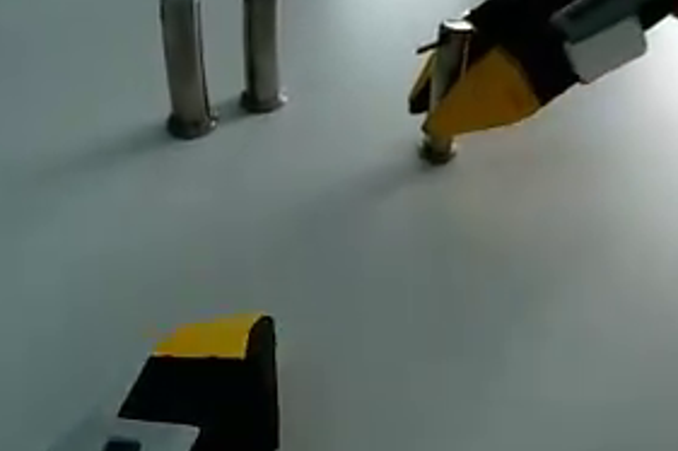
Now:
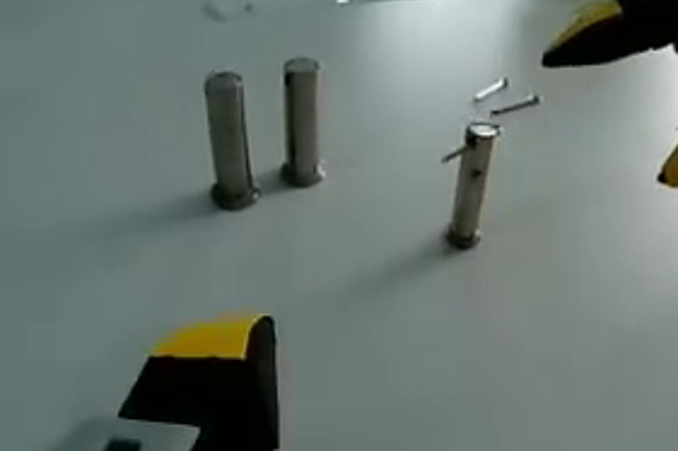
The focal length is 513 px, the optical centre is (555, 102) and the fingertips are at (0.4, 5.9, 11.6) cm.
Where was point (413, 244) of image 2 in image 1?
[384, 163]
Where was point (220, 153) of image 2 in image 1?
[176, 79]
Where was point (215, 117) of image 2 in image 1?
[170, 42]
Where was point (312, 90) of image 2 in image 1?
[272, 10]
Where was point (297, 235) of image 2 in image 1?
[260, 160]
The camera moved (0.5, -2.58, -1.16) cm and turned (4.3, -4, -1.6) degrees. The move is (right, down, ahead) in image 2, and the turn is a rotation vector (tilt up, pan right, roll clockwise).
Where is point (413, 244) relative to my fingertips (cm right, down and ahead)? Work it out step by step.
Same point in image 1: (384, 163)
Lens distortion: too large to triangulate
Depth ~ 23.3 cm
Right of the camera ~ -6.8 cm
Down from the camera ~ 6.8 cm
Offset = (right, down, depth) - fingertips = (-6.8, 6.8, 23.3) - (0.4, 5.9, 11.6) = (-7.2, 0.9, 11.7) cm
Would the fingertips close on that exact spot? no
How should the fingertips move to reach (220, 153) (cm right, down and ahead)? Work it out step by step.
Same point in image 1: (176, 79)
Lens distortion: too large to triangulate
Depth ~ 20.4 cm
Right of the camera ~ -15.8 cm
Down from the camera ~ 2.4 cm
Offset = (right, down, depth) - fingertips = (-15.8, 2.4, 20.4) - (0.4, 5.9, 11.6) = (-16.2, -3.5, 8.8) cm
Would the fingertips close on that exact spot? no
